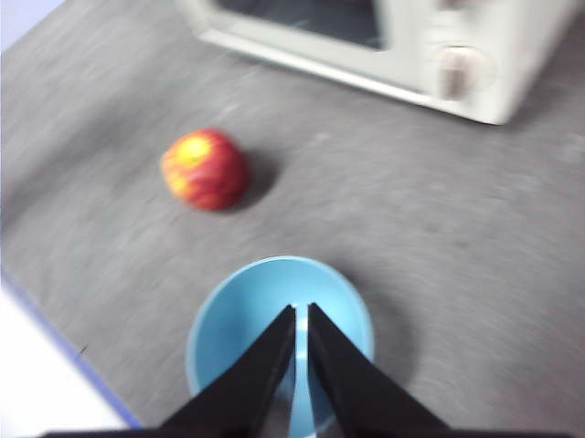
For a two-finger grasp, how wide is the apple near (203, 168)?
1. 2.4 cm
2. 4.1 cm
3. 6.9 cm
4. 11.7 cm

3

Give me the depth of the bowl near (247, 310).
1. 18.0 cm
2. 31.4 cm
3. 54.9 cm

2

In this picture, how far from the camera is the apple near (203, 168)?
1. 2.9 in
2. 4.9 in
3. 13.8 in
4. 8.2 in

3

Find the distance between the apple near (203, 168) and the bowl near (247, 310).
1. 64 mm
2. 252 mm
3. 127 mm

3

